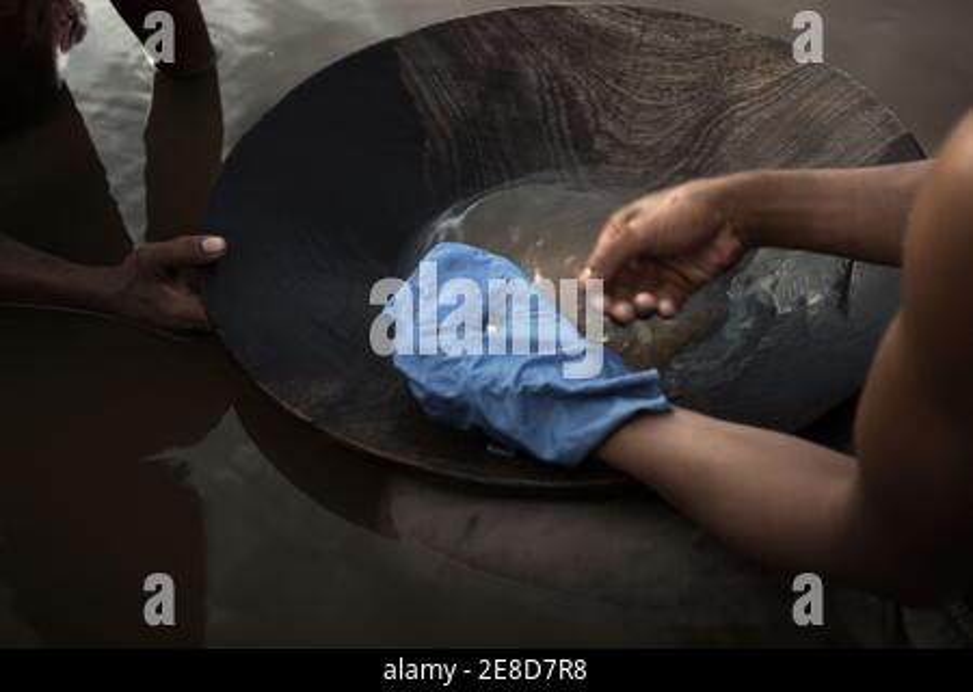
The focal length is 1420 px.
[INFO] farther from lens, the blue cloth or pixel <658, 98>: Pixel <658, 98>
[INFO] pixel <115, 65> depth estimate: 173 cm
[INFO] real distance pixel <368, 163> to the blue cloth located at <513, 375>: 37 cm
